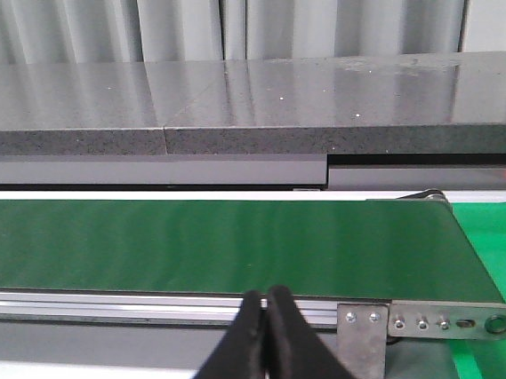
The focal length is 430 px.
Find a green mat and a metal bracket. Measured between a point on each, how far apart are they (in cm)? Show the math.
Green mat: at (505, 257), depth ≈ 43.5 cm
Metal bracket: at (363, 337), depth ≈ 29.8 cm
Gap across the image ≈ 17.4 cm
Depth gap = 43.5 - 29.8 = 13.7 cm
Distance = sqrt(gap across the image^2 + depth gap^2) = sqrt(17.4^2 + 13.7^2) = 22.1 cm
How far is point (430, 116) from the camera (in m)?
0.57
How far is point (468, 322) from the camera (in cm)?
28.4
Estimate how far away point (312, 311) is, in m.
0.30
